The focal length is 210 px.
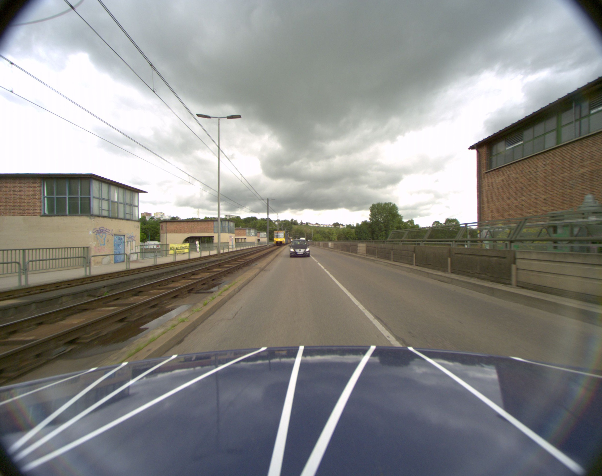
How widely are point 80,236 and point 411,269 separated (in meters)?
18.4

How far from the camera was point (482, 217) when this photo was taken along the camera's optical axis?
1643cm

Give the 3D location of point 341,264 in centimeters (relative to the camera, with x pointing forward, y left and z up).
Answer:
(1358, -249, -153)

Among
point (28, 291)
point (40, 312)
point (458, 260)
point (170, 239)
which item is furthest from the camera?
point (170, 239)

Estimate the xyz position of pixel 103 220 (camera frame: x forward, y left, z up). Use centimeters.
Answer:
(1341, 1261, 126)

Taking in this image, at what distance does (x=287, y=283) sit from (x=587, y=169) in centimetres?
1584

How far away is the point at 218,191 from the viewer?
14608 millimetres

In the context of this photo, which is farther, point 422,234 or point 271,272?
point 422,234

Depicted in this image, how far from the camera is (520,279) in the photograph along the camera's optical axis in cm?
493

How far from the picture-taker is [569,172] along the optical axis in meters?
11.2

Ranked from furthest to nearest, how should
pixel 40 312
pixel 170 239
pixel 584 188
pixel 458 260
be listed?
pixel 170 239 > pixel 584 188 > pixel 458 260 > pixel 40 312

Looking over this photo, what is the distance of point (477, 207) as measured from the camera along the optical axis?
55.0 ft

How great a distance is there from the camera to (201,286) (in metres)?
6.65

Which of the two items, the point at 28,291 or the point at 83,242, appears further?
the point at 83,242

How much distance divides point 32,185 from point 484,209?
3025 cm

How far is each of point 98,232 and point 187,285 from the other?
10312mm

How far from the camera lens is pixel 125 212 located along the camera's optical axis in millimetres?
15271

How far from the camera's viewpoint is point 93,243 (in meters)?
12.8

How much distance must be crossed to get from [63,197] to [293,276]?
14.9 m

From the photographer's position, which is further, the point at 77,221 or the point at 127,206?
the point at 127,206

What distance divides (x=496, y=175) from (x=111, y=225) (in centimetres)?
2695

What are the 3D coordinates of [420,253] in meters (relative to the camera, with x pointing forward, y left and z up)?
(8.92, -5.00, -0.54)

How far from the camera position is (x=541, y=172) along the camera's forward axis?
12512mm
